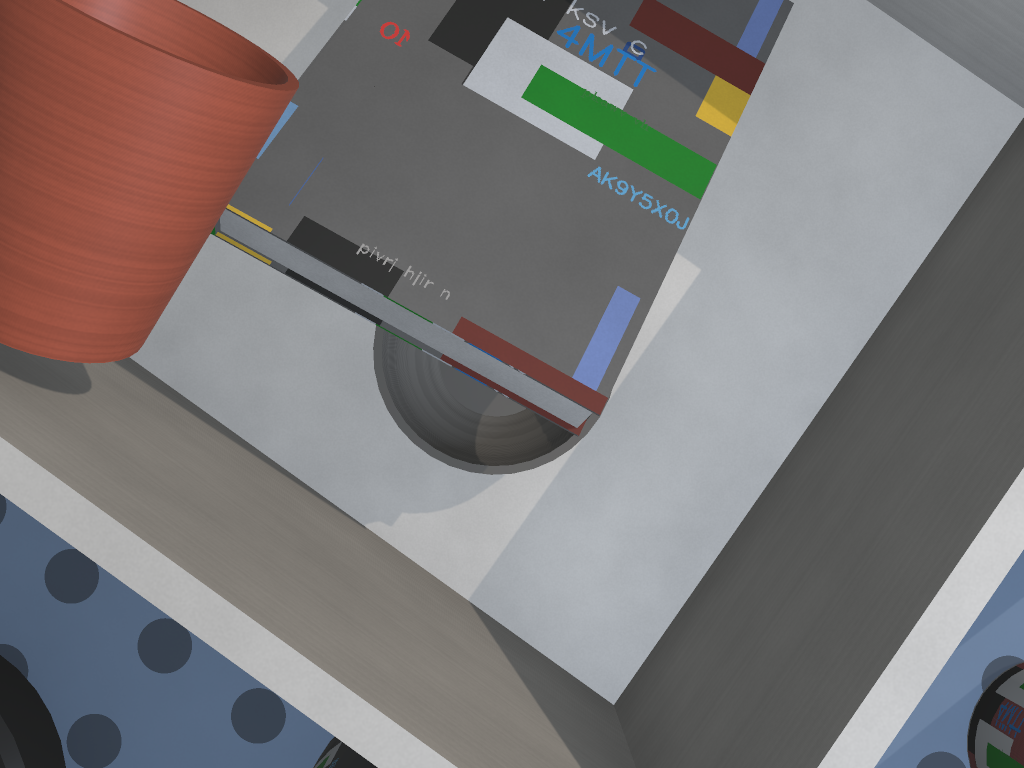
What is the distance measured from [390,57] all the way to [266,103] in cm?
8.5

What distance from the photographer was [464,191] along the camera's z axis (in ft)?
0.953

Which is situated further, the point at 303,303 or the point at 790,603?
the point at 303,303

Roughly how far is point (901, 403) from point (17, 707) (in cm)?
32.4

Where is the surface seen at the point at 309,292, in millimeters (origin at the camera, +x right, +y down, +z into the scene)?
(-79, -35, 372)

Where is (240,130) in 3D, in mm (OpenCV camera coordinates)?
(-64, -60, 226)

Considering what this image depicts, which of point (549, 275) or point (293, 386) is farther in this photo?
point (293, 386)

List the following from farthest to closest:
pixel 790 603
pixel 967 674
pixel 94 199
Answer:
pixel 967 674 → pixel 790 603 → pixel 94 199

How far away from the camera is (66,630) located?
1.213 ft

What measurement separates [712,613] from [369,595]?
0.399ft

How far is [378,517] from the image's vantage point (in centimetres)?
36.8

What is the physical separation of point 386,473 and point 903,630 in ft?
0.695

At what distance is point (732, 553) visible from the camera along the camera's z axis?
352 mm

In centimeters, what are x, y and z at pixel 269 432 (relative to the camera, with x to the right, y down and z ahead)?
(-9.3, 1.9, 37.0)

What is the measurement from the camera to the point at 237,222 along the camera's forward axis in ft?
0.915

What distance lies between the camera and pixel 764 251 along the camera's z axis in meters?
0.372

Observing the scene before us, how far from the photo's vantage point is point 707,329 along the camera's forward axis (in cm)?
37.1

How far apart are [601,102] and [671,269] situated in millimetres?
81

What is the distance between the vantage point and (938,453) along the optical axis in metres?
0.246

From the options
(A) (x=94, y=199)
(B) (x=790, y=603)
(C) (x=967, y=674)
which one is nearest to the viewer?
(A) (x=94, y=199)

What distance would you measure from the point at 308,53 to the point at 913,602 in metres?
0.295

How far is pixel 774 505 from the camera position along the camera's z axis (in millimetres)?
343
